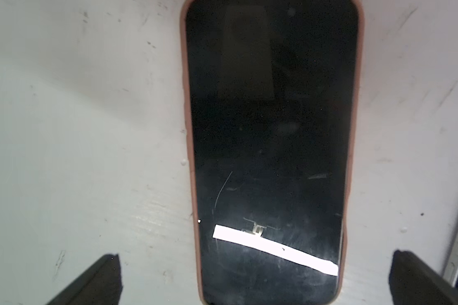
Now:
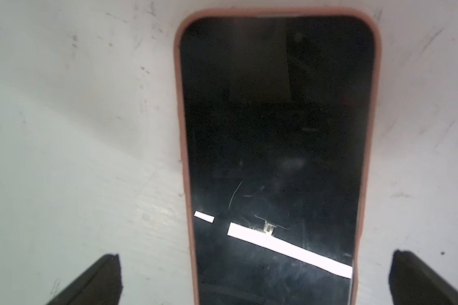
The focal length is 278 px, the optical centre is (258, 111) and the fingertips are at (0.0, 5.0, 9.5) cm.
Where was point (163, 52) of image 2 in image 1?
[168, 28]
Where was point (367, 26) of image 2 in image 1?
[352, 3]
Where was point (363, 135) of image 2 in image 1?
[349, 110]
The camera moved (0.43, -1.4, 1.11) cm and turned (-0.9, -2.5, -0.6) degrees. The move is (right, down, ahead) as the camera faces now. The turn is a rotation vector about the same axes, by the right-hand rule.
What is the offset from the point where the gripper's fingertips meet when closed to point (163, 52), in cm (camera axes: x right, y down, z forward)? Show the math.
Match in image 1: (168, 28)
Lens distortion: small, but non-square pixels can throw off triangulation
Depth ≈ 11.1 cm
Right of the camera ≈ -3.8 cm
Down from the camera ≈ -2.2 cm
Offset = (right, down, depth) − fingertips = (-3.8, -2.2, 11.1) − (0.0, 5.0, 9.5) = (-3.8, -7.2, 1.6) cm
Is that point where the fingertips would close? no
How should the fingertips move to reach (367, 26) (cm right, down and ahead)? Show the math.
Match in image 1: (352, 3)
Lens distortion: small, but non-square pixels can throw off triangulation
Depth ≈ 9.6 cm
Right of the camera = (x − centre x) × depth ÷ focal length = (367 − 258) × 9.6 ÷ 278 = 3.8 cm
Down from the camera = (y − centre y) × depth ÷ focal length = (26 − 111) × 9.6 ÷ 278 = -2.9 cm
Offset = (right, down, depth) − fingertips = (3.8, -2.9, 9.6) − (0.0, 5.0, 9.5) = (3.8, -7.9, 0.1) cm
Is that point where the fingertips would close? no
